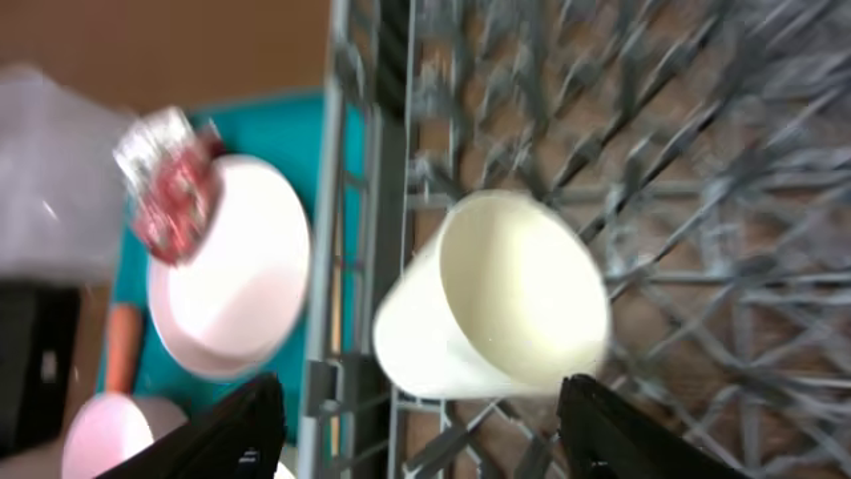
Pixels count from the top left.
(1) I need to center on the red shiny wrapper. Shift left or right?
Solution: left
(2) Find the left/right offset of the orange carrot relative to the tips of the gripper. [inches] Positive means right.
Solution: -11.2
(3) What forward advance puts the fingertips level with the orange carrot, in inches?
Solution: 9.9
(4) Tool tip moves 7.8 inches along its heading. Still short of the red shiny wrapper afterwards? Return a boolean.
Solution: true
